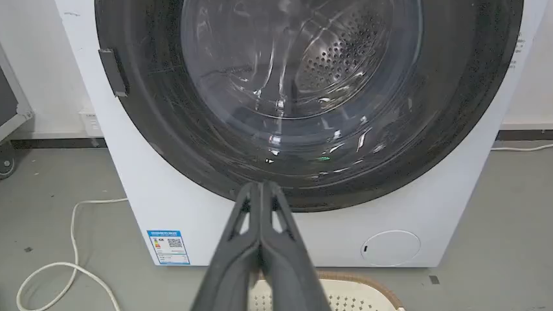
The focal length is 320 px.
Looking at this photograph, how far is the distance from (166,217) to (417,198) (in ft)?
1.470

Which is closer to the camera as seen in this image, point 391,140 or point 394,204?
point 391,140

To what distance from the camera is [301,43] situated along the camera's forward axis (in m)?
0.442

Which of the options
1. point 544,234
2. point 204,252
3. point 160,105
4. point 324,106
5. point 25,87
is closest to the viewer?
point 160,105

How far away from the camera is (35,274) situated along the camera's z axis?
685mm

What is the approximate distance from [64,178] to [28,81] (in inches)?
13.57

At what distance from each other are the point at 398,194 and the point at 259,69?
0.305m

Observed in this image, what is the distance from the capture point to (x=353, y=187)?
46.6cm

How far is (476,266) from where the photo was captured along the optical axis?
0.672m

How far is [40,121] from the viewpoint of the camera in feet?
3.587

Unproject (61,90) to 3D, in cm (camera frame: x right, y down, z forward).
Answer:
(-71.4, -21.6, 102.8)

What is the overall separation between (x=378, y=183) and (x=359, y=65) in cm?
17.0

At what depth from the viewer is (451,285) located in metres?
0.637

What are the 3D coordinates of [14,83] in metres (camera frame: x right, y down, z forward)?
(-0.856, -0.235, 0.998)

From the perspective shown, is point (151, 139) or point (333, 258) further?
point (333, 258)

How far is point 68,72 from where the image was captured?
0.996 meters

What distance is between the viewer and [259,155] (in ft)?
1.582

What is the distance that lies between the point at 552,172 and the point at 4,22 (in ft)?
5.538

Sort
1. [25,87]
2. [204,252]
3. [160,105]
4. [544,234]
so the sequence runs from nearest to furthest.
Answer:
1. [160,105]
2. [204,252]
3. [544,234]
4. [25,87]

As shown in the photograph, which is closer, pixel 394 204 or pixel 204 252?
pixel 394 204

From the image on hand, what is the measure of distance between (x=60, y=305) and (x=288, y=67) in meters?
0.662

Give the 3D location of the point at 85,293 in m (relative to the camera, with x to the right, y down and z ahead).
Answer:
(-0.412, 0.296, 0.643)

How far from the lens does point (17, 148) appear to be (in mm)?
1164
